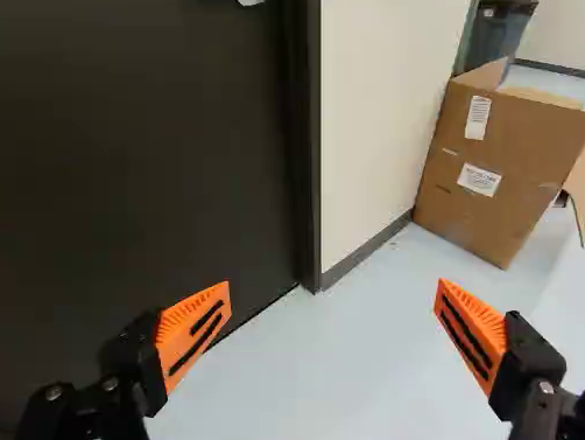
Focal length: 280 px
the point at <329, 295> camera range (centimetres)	107.5
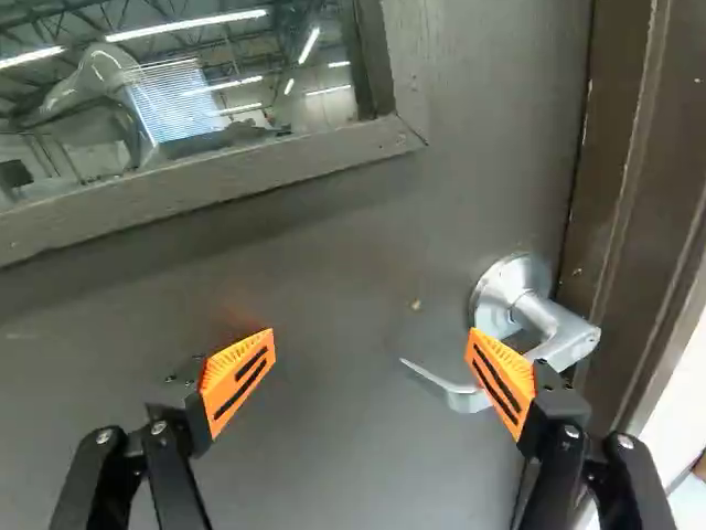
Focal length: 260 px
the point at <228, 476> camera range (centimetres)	20.7
